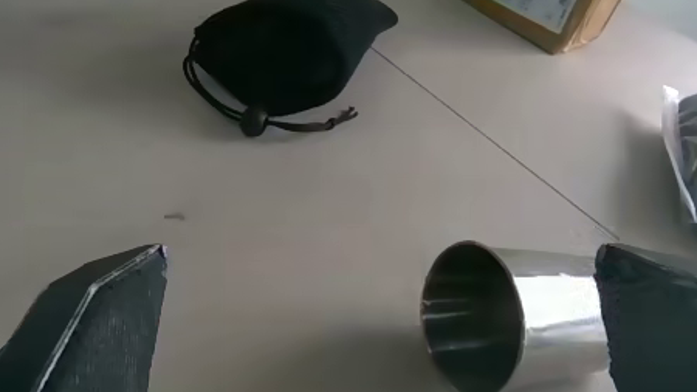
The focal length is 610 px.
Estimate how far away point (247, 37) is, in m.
0.333
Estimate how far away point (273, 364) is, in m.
0.223
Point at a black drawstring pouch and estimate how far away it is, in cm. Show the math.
Pixel: (285, 50)
Endpoints: (207, 18), (349, 80)
Size in the image = sqrt((349 - 207)^2 + (80 - 18)^2) = 155 px
Real size: about 8.5 cm
Distance from the camera = focal length * real size / size in the image = 610 * 8.5 / 155 = 33.5 cm
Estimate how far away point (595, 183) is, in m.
0.367
